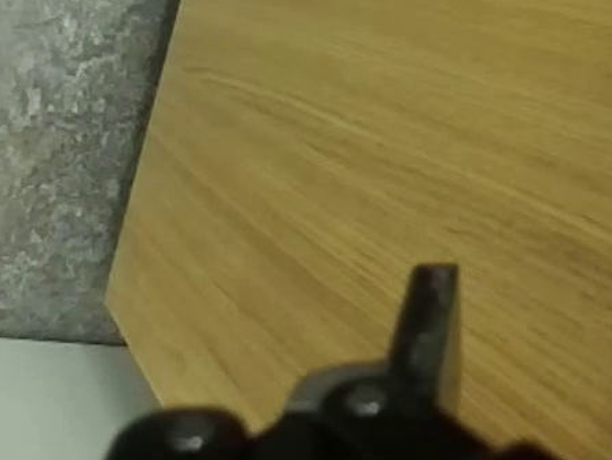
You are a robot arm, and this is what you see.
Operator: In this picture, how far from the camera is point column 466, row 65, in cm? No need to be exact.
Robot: Approximately 37 cm.
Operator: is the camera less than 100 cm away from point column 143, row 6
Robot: Yes.
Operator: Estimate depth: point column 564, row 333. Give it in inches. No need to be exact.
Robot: About 12 in from the camera.
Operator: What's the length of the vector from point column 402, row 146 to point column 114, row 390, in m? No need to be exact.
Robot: Close to 0.45 m.
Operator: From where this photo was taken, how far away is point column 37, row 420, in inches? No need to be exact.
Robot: Close to 29 in.
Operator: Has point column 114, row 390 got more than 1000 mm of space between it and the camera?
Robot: No.
